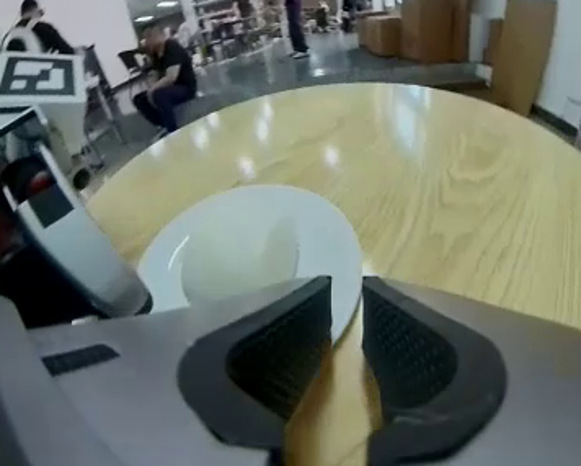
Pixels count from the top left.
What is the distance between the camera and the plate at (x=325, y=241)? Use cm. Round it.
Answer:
18 centimeters
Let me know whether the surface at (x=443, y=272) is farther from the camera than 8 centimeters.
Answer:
Yes
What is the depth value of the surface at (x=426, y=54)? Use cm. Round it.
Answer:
176 centimeters
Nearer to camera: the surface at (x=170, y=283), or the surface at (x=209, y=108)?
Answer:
The surface at (x=170, y=283)
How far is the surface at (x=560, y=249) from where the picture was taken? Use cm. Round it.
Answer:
12 centimeters
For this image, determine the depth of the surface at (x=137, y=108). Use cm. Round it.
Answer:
206 centimeters
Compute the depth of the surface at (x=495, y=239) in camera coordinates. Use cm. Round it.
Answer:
14 centimeters
